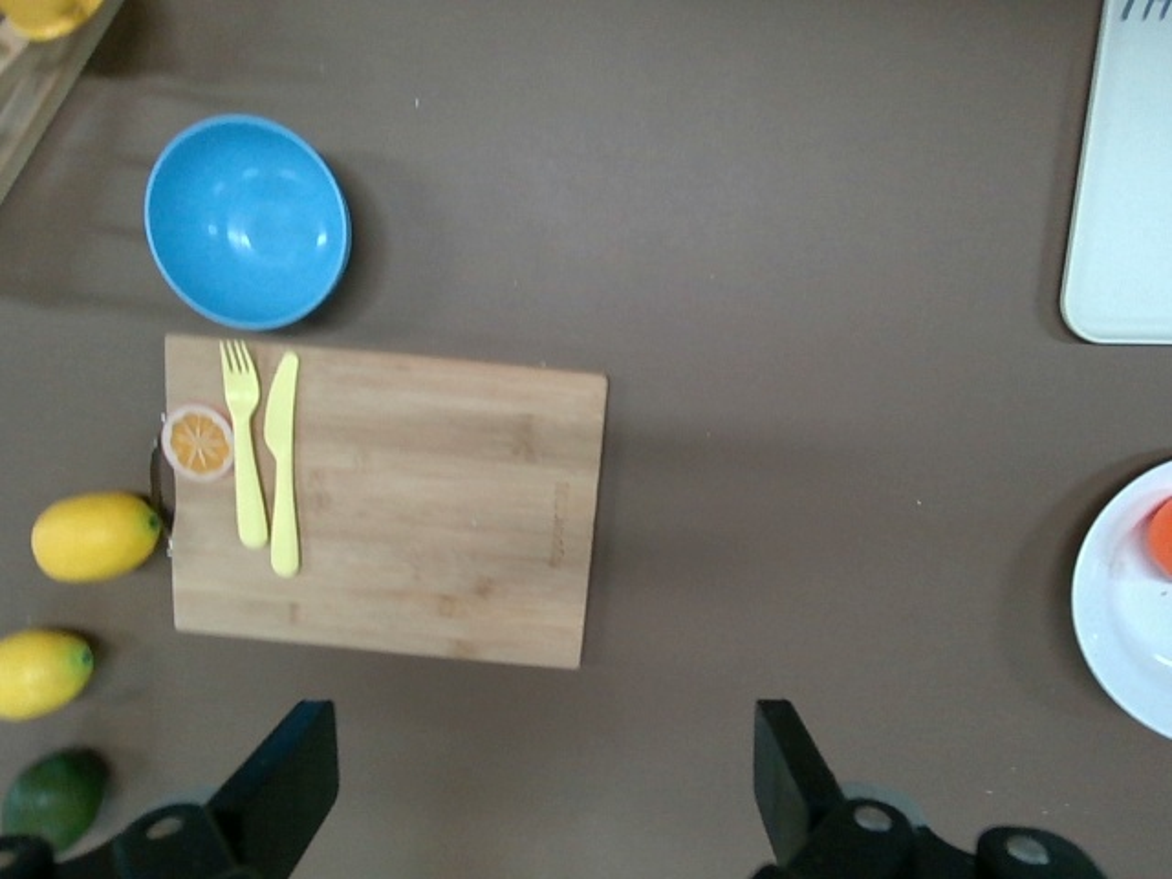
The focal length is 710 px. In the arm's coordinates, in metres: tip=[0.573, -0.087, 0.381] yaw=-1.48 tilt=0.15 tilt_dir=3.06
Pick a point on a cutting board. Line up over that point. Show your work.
Cutting board: pixel (445, 477)
Going straight down, the gripper lands at: (590, 413)
Error right in the image ~ -0.112 m
Error up in the image ~ -0.047 m
Image right, in the arm's axes = (cos(yaw), sin(yaw)) = (cos(-1.48), sin(-1.48)) = (0.091, -0.996)
Image up, in the arm's axes = (-sin(yaw), cos(yaw)) = (0.996, 0.091)
Move = error right * image right + error up * image up = -0.112 * (0.091, -0.996) + (-0.047) * (0.996, 0.091) = (-0.057, 0.107) m
Goal = tip + move = (0.573, -0.087) + (-0.057, 0.107) = (0.516, 0.020) m
Distance to move = sqrt((-0.057)**2 + 0.107**2) = 0.121 m
Lined up already (within 0.02 m)? 0.121 >= 0.02, so no
